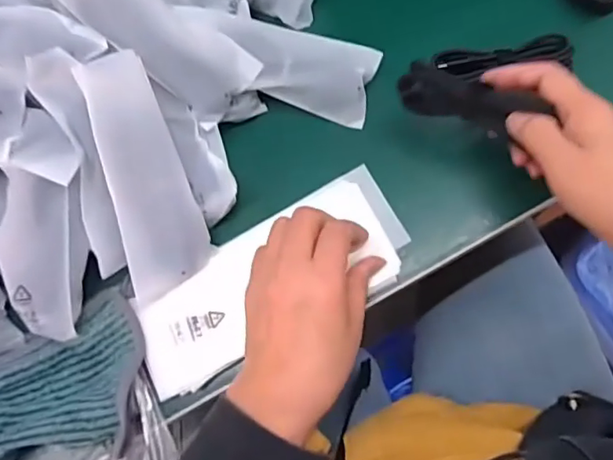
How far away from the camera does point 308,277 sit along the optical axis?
31.6cm

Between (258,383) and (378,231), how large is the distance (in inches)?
5.23

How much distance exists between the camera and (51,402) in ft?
1.283

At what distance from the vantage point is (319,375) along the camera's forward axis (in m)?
0.314

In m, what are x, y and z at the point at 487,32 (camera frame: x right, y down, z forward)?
(0.180, -0.196, 0.496)

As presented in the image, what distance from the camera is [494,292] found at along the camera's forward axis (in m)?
0.502

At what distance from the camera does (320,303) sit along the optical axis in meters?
0.313

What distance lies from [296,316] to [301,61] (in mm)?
193

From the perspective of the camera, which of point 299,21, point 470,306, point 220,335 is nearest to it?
point 220,335

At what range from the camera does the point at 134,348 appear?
381 mm

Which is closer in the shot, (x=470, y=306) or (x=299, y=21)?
(x=299, y=21)

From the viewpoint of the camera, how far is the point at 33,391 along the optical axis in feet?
1.308

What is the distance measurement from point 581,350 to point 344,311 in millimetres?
260

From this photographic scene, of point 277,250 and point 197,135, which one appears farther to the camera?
point 197,135

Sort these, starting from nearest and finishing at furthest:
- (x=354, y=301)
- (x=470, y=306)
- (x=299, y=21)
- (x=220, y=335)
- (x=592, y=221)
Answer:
(x=592, y=221)
(x=354, y=301)
(x=220, y=335)
(x=299, y=21)
(x=470, y=306)

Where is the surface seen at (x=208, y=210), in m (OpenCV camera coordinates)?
(-0.067, -0.015, 0.390)

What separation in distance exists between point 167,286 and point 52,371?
0.315 ft

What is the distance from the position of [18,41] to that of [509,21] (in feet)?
1.334

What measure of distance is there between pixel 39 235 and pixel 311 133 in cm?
20.2

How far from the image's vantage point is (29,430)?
373 millimetres

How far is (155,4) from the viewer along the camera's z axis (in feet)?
1.202

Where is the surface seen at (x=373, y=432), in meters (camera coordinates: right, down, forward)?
(0.047, 0.135, 0.371)

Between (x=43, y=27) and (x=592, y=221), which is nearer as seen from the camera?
(x=592, y=221)
